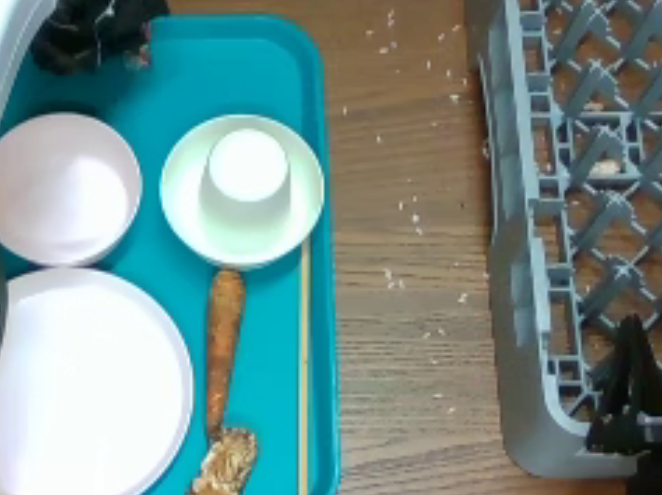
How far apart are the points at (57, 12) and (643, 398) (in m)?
0.438
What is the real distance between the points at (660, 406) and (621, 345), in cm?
5.8
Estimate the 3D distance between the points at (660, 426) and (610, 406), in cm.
5.6
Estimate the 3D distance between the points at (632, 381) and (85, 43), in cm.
43.0
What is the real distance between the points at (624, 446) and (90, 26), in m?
0.440
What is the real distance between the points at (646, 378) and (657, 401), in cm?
1.6
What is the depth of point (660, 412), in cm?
68.6
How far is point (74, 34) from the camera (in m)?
0.893
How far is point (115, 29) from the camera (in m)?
0.886
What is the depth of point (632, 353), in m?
0.719
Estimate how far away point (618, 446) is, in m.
0.699
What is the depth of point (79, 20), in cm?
85.9
